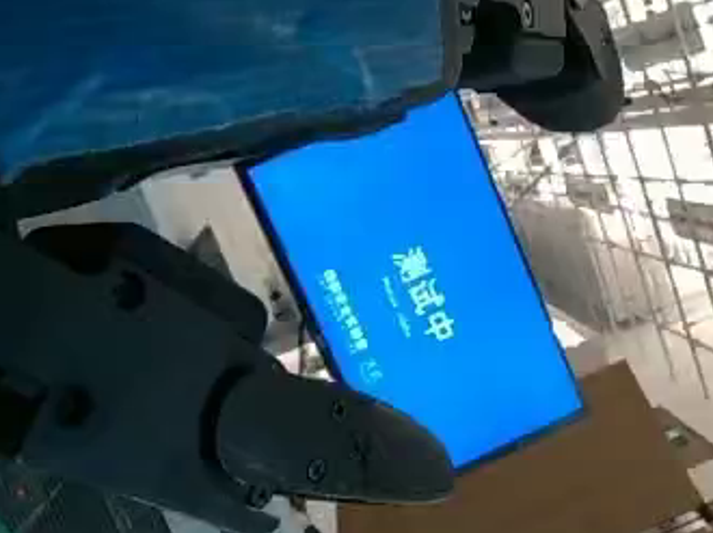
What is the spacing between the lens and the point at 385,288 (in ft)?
4.464

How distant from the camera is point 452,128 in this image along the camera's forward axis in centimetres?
136.1

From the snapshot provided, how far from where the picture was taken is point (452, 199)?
4.461 ft

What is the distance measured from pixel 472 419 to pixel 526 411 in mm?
88

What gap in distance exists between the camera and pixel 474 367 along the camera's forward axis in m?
1.349

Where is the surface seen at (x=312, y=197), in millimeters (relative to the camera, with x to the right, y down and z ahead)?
(-67, -110, 1368)

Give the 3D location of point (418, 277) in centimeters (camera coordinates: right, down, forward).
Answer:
(10.1, 1.7, 135.9)

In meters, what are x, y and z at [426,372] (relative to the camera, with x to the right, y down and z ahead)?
(0.114, 0.168, 1.352)

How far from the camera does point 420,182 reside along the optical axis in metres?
1.362

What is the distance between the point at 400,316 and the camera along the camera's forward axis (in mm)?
1358

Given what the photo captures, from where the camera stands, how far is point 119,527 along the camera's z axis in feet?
5.257

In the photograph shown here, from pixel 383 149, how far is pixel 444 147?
3.83 inches

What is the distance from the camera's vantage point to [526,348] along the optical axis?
1.348 meters

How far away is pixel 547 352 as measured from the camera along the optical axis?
1.347 m
